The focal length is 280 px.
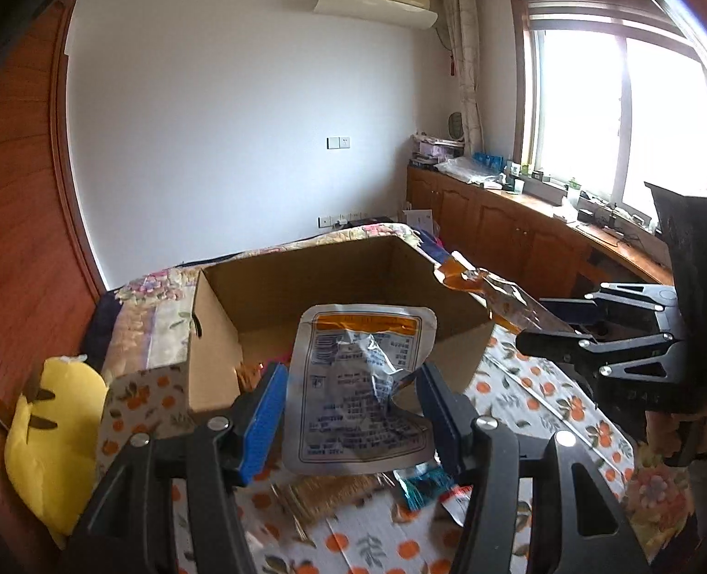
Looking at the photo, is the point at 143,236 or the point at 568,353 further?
the point at 143,236

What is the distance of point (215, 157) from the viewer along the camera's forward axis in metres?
1.560

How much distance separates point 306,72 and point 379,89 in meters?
0.556

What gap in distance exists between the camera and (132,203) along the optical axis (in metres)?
1.427

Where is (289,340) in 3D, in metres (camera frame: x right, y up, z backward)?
(-0.098, -0.081, -0.417)

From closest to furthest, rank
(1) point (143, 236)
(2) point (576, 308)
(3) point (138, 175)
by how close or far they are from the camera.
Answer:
(2) point (576, 308) < (3) point (138, 175) < (1) point (143, 236)

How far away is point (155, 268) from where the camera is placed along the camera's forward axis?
5.647ft

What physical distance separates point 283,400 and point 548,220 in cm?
148.2

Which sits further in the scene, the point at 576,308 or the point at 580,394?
the point at 580,394

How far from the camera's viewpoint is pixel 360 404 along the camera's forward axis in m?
0.108

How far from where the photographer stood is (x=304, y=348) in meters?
0.128

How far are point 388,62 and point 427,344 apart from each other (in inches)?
90.08

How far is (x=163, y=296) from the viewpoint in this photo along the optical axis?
91.5cm

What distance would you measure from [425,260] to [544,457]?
0.335 m

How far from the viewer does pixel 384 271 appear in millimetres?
472

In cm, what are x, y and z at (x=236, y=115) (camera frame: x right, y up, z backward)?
(-75.1, 111.8, -147.4)

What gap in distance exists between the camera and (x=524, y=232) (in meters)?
1.304

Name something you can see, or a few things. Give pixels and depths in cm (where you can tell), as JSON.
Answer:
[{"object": "yellow plush toy", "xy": [52, 432]}, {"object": "orange snack pouch", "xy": [489, 290], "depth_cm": 18.4}, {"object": "silver snack pouch", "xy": [360, 386], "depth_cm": 11.2}, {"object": "open cardboard box", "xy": [218, 359], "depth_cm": 28.9}, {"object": "orange-print tablecloth", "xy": [365, 538], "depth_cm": 18.4}]
